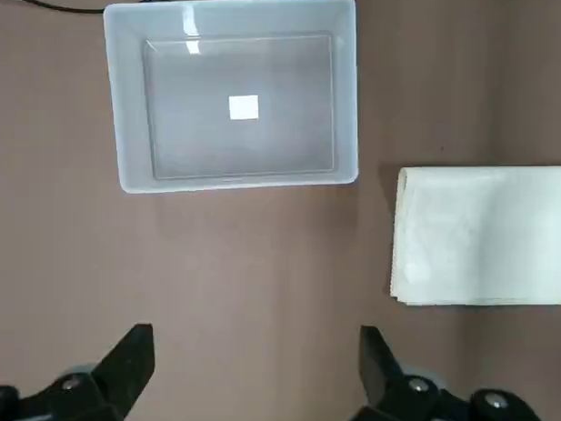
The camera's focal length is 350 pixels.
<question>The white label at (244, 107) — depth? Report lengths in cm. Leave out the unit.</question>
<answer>57</answer>
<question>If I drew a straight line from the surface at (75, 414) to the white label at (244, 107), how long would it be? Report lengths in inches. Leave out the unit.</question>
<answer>21</answer>
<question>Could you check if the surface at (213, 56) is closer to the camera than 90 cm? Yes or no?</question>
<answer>Yes.</answer>
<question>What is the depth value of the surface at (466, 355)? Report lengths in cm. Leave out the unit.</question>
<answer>62</answer>
